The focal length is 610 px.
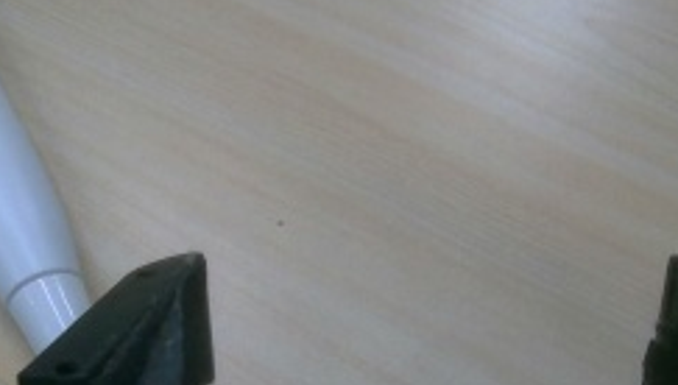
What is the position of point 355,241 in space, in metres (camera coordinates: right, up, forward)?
(0.005, -0.014, 0.166)

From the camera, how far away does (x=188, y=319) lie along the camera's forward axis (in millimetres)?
88

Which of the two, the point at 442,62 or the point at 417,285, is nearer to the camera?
the point at 417,285

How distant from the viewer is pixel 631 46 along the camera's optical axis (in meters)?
0.220

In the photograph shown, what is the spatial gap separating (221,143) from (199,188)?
1.7 cm

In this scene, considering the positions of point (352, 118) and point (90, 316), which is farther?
point (352, 118)

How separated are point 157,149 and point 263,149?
30 millimetres

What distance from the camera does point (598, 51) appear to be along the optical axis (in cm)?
21.7

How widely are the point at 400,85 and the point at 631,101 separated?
0.079 metres

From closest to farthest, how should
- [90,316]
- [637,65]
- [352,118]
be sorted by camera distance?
1. [90,316]
2. [352,118]
3. [637,65]

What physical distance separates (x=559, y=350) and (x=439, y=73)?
100mm

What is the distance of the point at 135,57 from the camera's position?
0.664ft

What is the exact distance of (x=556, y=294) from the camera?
159 millimetres

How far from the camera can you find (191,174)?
17.7cm

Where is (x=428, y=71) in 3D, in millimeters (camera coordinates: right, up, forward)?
(30, 40, 206)

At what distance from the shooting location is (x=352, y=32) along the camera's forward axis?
215 mm

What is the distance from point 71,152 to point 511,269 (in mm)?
129

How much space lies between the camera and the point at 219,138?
0.607 ft

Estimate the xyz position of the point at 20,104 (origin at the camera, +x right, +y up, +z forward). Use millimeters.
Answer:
(-94, 26, 188)

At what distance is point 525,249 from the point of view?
6.58 inches

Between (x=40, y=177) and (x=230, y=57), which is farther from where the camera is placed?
(x=230, y=57)

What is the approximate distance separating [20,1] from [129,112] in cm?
6.4

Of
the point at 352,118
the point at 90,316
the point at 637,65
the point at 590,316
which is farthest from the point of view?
the point at 637,65
